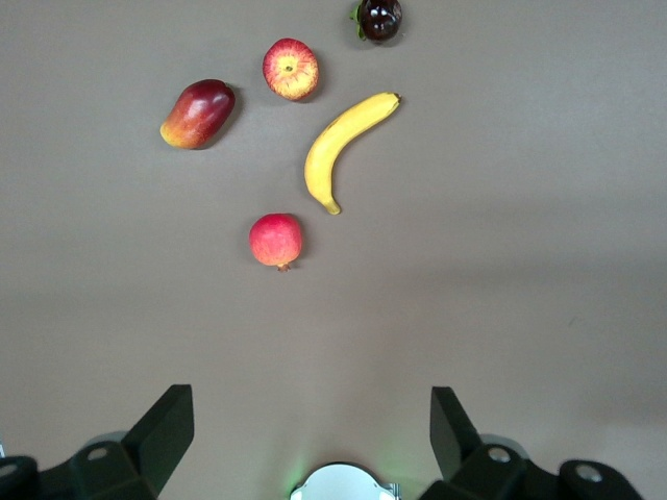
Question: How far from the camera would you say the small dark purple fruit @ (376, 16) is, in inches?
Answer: About 20.2 in from the camera.

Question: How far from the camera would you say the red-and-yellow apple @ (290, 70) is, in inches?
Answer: About 20.7 in from the camera.

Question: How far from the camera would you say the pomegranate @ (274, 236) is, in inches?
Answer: About 22.6 in from the camera.

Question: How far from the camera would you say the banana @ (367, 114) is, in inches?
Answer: About 21.8 in from the camera.

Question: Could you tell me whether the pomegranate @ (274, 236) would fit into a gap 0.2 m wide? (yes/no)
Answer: yes

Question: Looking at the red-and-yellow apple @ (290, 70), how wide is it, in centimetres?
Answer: Roughly 7.4 cm.

